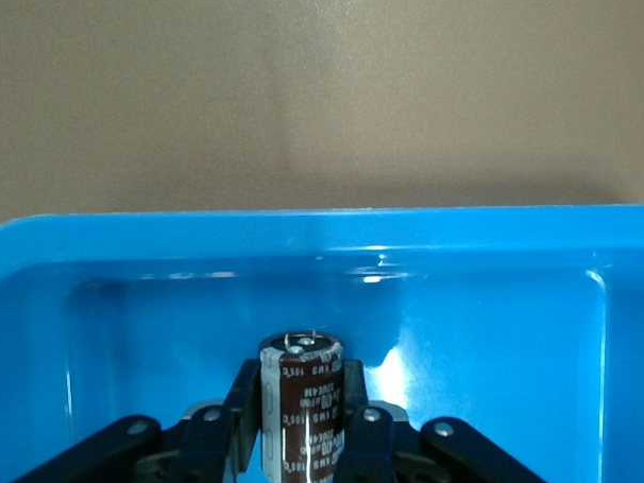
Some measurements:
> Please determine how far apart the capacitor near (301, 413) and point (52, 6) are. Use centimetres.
17.0
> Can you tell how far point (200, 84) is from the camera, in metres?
0.156
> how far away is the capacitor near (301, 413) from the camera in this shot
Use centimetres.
13.4
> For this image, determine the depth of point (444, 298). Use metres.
0.164
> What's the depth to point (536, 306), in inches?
6.5
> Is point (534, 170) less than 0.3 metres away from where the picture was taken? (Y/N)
Y.
